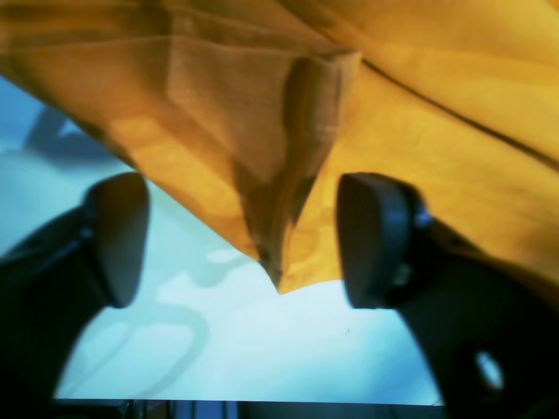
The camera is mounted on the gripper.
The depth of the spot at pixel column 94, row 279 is 0.074 m.
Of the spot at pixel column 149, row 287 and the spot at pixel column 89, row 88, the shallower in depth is the spot at pixel column 89, row 88.
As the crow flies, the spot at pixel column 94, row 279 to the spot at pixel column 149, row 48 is 0.070 m.
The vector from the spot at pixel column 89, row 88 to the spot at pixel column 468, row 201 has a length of 0.180 m.
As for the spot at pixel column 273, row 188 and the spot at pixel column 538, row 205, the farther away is the spot at pixel column 538, row 205.
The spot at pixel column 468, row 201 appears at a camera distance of 0.175 m.
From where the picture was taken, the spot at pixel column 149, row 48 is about 0.093 m away.
